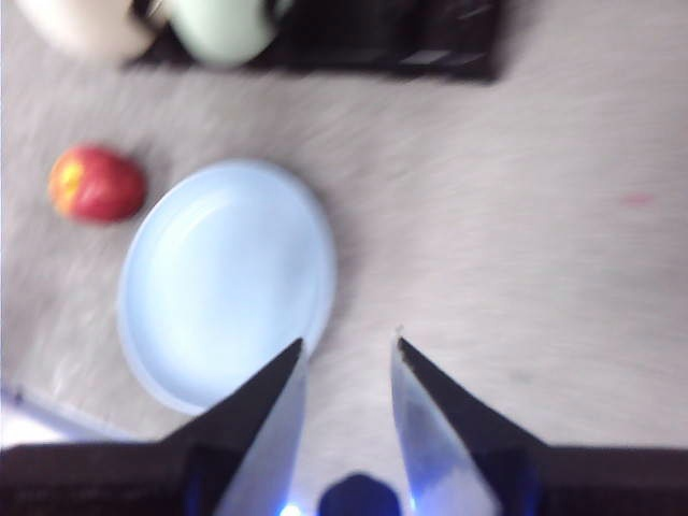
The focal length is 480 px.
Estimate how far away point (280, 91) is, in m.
0.43
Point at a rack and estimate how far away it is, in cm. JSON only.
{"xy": [355, 32], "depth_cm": 38.9}
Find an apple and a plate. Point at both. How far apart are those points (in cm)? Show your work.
Apple: at (97, 183), depth ~ 41.3 cm
Plate: at (226, 278), depth ~ 40.6 cm
Gap in the image plane ~ 13.7 cm
Depth gap = 41.3 - 40.6 = 0.7 cm
Total distance = sqrt(gap in the image plane**2 + depth gap**2) = sqrt(13.7**2 + 0.7**2) = 13.7 cm
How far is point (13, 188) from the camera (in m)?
0.54
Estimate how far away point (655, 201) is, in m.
0.29
